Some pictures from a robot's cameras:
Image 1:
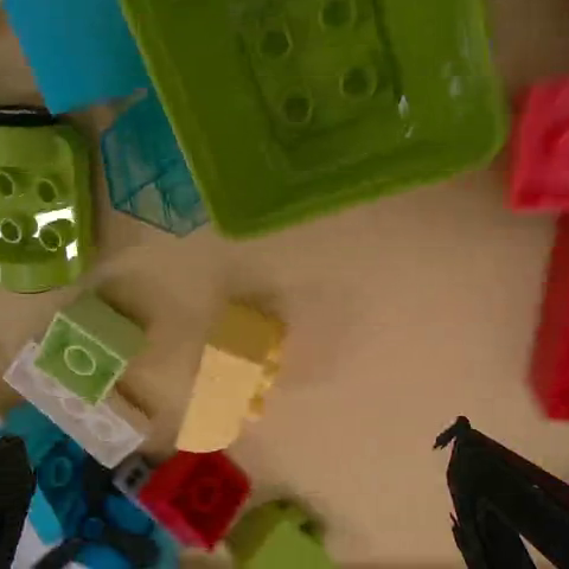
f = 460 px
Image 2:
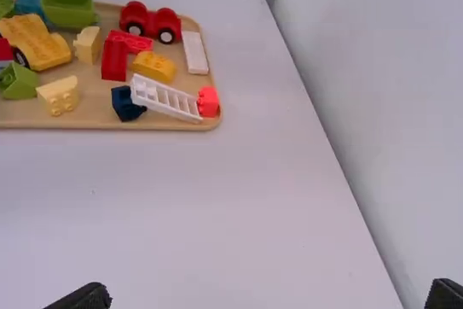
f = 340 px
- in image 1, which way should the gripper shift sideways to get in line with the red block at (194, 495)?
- left
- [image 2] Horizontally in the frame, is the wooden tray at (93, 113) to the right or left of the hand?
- left
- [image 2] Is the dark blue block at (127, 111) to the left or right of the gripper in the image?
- left
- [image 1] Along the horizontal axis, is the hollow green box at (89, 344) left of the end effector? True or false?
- true
